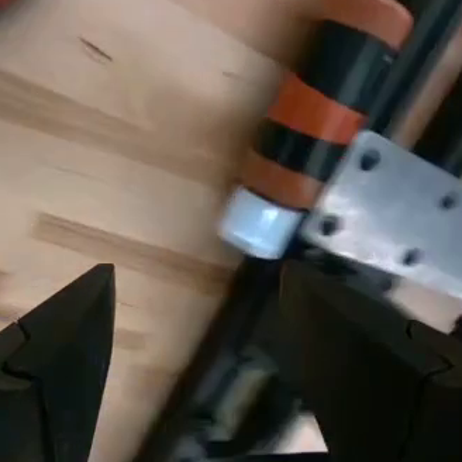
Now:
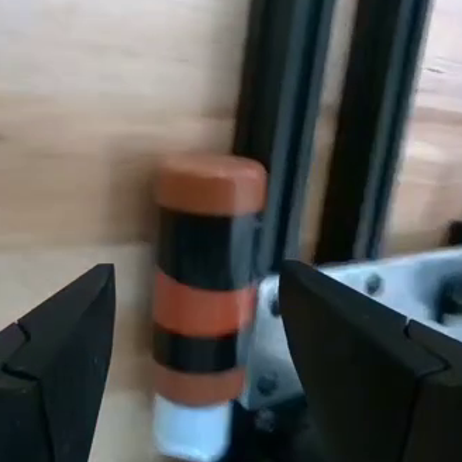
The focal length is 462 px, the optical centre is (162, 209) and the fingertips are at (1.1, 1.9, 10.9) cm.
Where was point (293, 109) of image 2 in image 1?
out of view
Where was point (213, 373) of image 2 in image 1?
[297, 172]
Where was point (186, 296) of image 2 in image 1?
[304, 95]
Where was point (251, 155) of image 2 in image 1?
[406, 5]
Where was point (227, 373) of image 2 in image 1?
[308, 178]
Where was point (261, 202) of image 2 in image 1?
[397, 44]
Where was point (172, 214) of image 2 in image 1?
[322, 22]
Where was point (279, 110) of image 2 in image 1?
out of view
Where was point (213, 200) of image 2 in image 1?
[362, 17]
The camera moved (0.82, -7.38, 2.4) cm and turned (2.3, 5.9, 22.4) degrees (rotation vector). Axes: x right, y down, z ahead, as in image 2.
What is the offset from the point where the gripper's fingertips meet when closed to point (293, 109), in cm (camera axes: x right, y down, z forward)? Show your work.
Match in image 1: out of view, so can't triangulate
Depth by eye ≈ 16.4 cm
Right of the camera = (x - centre x) × depth / focal length = (293 - 162) × 16.4 / 462 = 4.7 cm
Down from the camera = (y - centre y) × depth / focal length = (109 - 209) × 16.4 / 462 = -3.5 cm
Offset = (right, down, depth) - fingertips = (4.7, -3.5, 16.4) - (1.1, 1.9, 10.9) = (3.6, -5.4, 5.5) cm
Between the fingers? no
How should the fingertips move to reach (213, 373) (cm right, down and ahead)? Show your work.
Match in image 1: (297, 172)
Lens distortion: small
Corrected for the turn = (297, 172) rotated by (-2.3, -5.9, -22.4) degrees = (228, 152)
Disparity in y = 152 - 373 = -221 px
Pixels from centre = 152 - 209 = -57 px
Depth = (focal length × move down - pixels from centre × move ahead) / disparity = (462 × (-7.38) - (-57) × 2.4) / (-221) = (-3409.56 - (-136.8)) / (-221) = -3272.76 / (-221) = 14.8 cm
Right of the camera = (x - centre x) × depth / focal length = (213 - 162) × 14.8 / 462 = 1.6 cm
Down from the camera = (y - centre y) × depth / focal length = (373 - 209) × 14.8 / 462 = 5.3 cm
Offset = (right, down, depth) - fingertips = (1.6, 5.3, 14.8) - (1.1, 1.9, 10.9) = (0.5, 3.4, 3.9) cm
Between the fingers? no
